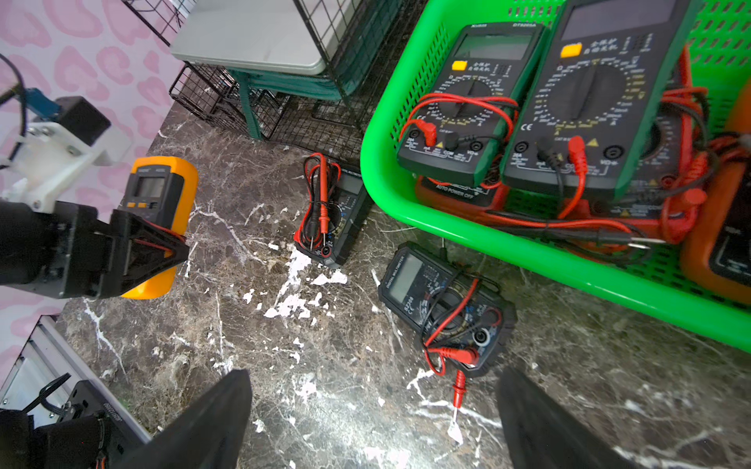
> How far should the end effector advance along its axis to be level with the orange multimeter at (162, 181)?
Something like 0.195 metres.
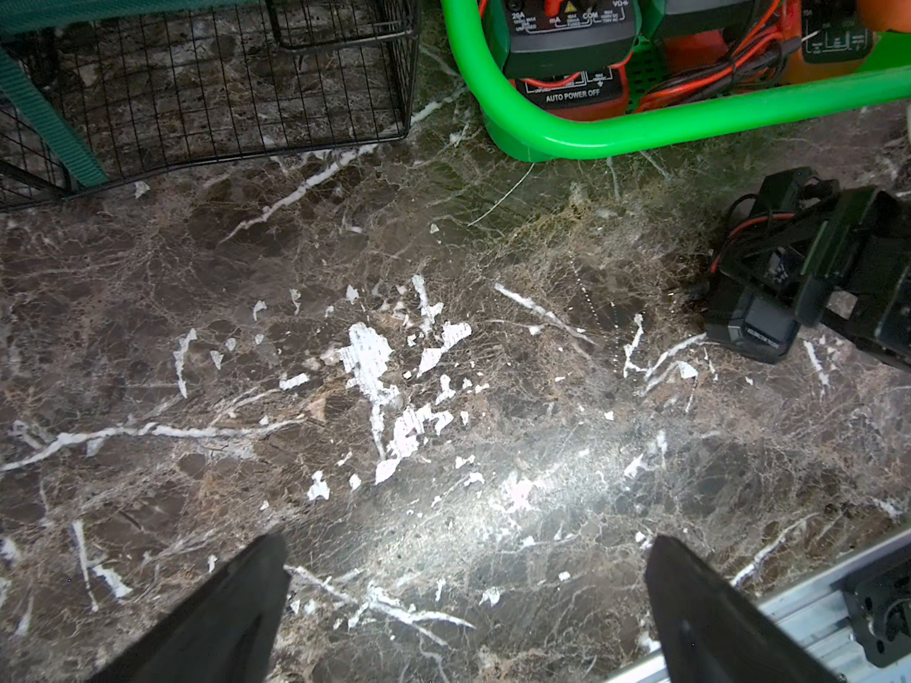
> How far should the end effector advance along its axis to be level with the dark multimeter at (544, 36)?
Something like 0.173 metres.
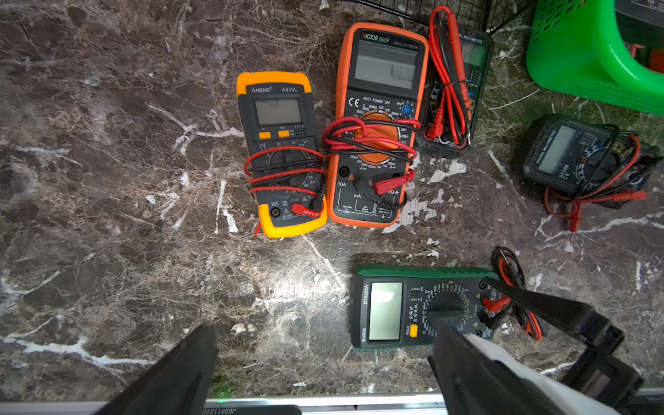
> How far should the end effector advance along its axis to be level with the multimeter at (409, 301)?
Something like 0.122 metres.
